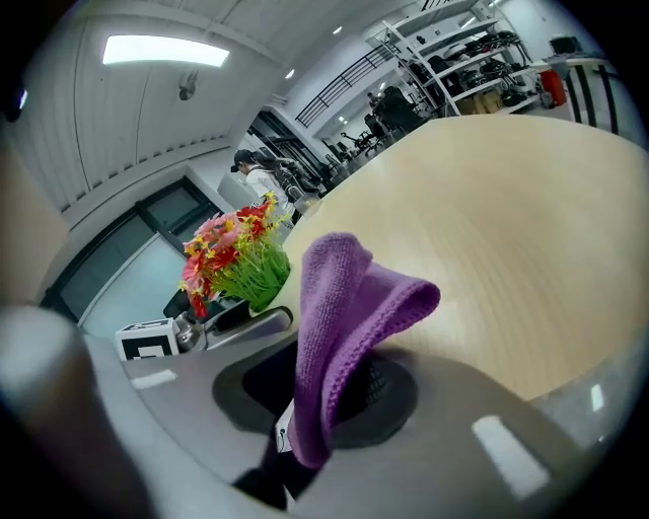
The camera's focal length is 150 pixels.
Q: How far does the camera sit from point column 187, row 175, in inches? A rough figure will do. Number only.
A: 76
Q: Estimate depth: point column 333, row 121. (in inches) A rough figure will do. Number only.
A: 211
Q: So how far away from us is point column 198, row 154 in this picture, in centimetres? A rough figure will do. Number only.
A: 191
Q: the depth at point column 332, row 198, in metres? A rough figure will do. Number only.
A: 0.75
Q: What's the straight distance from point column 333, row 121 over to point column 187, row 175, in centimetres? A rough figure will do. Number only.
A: 634
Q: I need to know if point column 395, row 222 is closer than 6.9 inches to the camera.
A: no
